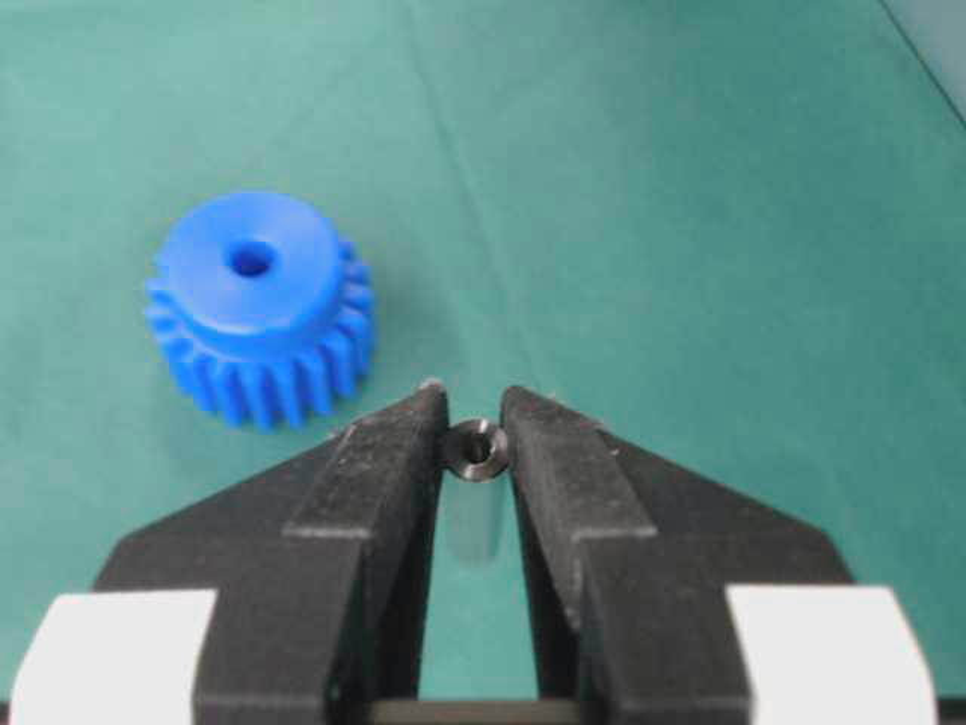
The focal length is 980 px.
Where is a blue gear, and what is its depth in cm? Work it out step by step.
Position in the image: (260, 310)
Endpoints: (260, 192), (260, 426)
Size in pixels = 426 - 192 = 234 px
Physical size: about 6.9 cm
Depth = focal length * physical size / size in pixels = 980 * 6.9 / 234 = 28.9 cm
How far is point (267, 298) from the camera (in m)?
0.271
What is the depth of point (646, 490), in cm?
10.1
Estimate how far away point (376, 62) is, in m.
0.383
